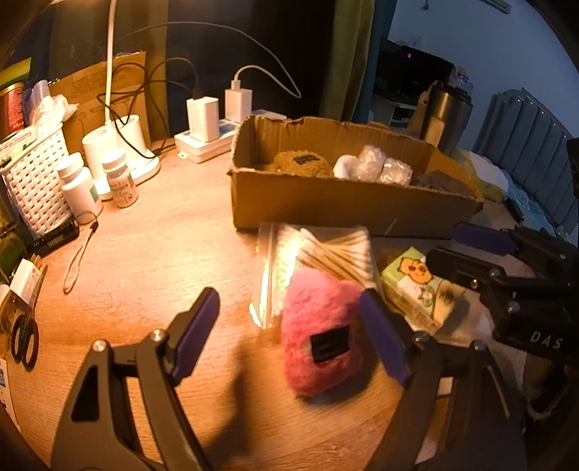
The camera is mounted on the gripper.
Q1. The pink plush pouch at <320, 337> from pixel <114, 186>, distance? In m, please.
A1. Around 0.239 meters, point to point.

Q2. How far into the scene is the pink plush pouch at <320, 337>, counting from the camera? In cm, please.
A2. Depth: 9.9 centimeters.

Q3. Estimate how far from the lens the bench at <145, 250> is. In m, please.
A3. Depth: 0.170 meters.

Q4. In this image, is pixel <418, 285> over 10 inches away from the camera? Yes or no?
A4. no

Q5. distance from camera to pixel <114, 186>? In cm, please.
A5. I'd estimate 18.0 centimeters.

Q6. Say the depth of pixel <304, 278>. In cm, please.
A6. It's about 11.3 centimeters away.

